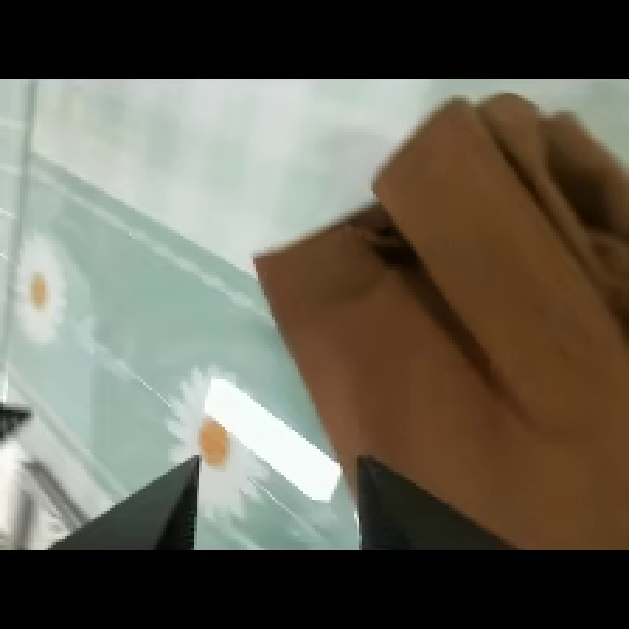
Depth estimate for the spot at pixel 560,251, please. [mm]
Approximately 277 mm.

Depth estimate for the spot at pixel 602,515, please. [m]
Approximately 0.288 m.

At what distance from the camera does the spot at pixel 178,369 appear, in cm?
Approximately 52.1 cm.

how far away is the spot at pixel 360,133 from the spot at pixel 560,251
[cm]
Approximately 13.1 cm.

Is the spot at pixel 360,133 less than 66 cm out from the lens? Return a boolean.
True

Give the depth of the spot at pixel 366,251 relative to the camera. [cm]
Approximately 34.7 cm.

